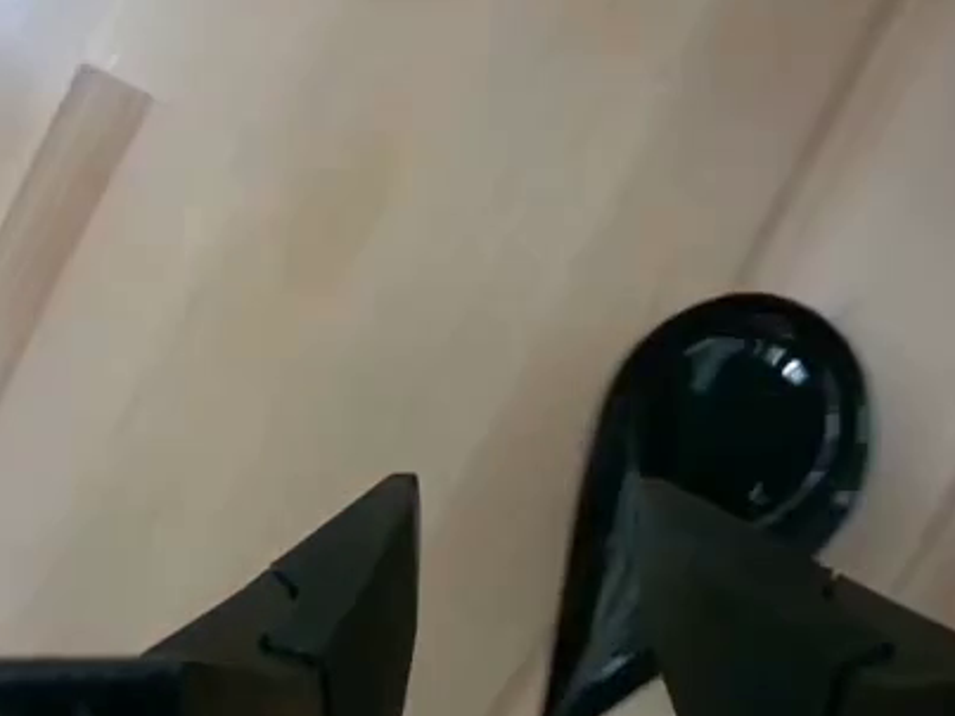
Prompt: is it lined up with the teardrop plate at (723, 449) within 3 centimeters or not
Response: No.

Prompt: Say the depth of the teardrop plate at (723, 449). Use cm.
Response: 14.8 centimeters.

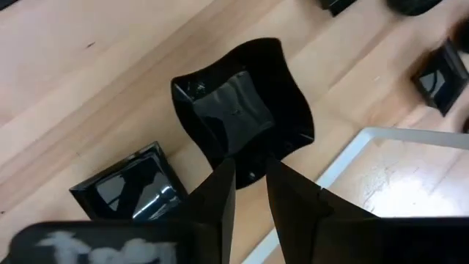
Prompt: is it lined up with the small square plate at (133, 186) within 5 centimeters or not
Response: No.

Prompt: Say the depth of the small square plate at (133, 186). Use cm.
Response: 16.7 centimeters.

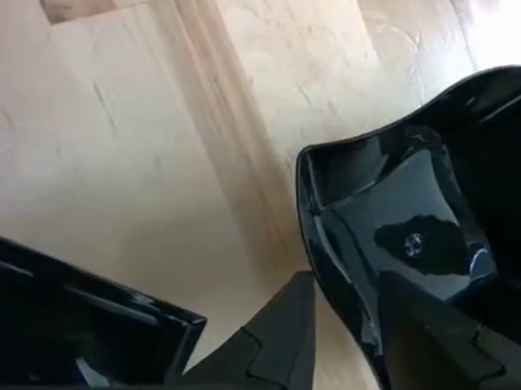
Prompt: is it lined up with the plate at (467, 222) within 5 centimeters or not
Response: Yes.

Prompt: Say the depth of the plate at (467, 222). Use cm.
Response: 13.8 centimeters.

